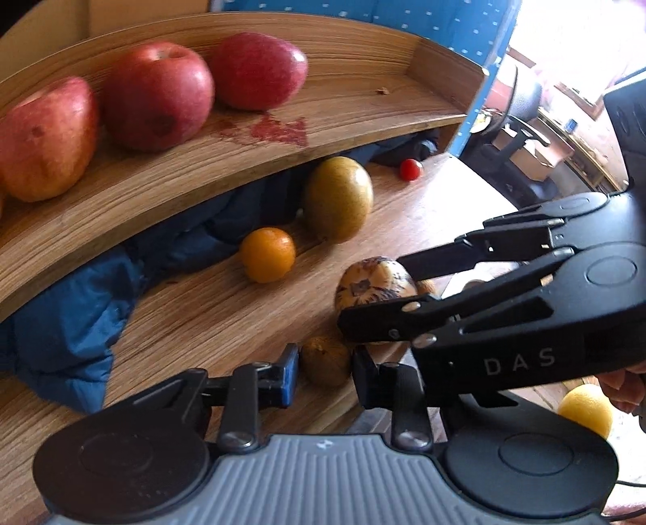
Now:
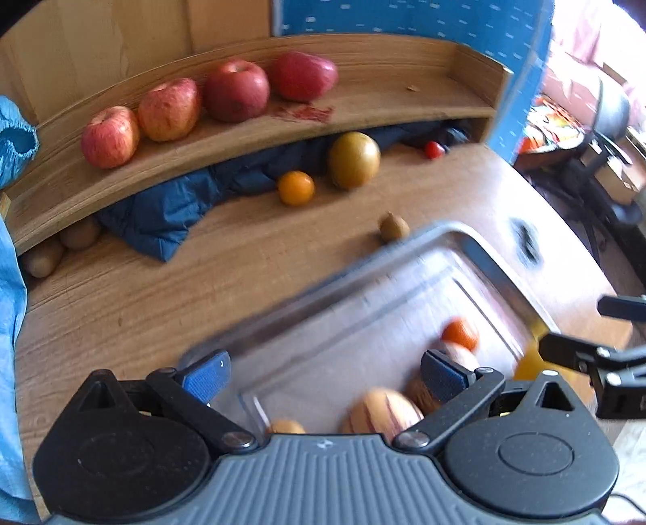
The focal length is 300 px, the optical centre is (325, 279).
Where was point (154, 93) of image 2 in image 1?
[16, 112]
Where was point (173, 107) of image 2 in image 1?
[50, 135]
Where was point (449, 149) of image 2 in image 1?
[424, 166]
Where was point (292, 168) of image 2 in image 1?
[252, 221]
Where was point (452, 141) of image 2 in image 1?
[426, 155]
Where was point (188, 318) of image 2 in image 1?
hidden
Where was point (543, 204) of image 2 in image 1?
hidden
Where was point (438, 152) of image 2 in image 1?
[418, 172]
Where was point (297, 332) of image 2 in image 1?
hidden
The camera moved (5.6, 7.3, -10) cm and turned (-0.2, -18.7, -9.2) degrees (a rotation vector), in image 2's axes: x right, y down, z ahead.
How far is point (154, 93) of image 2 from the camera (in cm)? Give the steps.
Same point in image 1: (16, 112)
Lens distortion: too large to triangulate
Depth ≈ 20.3 cm
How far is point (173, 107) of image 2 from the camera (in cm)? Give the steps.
Same point in image 1: (50, 135)
Lens distortion: too large to triangulate
Depth ≈ 21.0 cm
